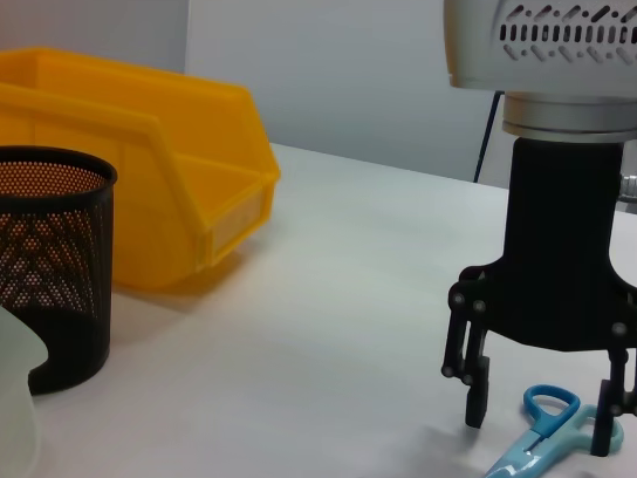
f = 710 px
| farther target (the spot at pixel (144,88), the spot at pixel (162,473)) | spot at pixel (144,88) |
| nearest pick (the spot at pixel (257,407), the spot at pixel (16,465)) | spot at pixel (16,465) |
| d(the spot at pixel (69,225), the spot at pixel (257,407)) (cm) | 13.1 |
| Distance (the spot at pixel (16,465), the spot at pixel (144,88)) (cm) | 36.2 |
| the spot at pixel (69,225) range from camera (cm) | 32.6 |
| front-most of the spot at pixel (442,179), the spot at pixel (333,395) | spot at pixel (333,395) |
